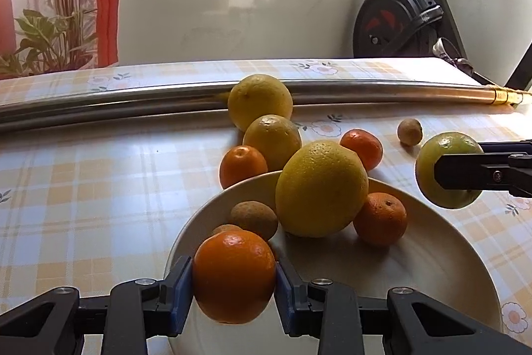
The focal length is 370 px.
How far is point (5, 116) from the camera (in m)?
0.300
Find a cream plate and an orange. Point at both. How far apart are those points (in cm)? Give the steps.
Cream plate: at (432, 259), depth: about 22.2 cm
Orange: at (232, 264), depth: about 13.1 cm
Difference in the image plane: about 13.9 cm
Depth difference = 22.2 - 13.1 = 9.1 cm
Total distance = sqrt(difference in the image plane^2 + depth difference^2) = sqrt(13.9^2 + 9.1^2) = 16.6 cm
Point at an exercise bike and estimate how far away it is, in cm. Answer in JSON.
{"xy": [407, 18], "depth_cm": 111.4}
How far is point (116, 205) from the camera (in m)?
0.254
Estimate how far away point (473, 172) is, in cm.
15.8
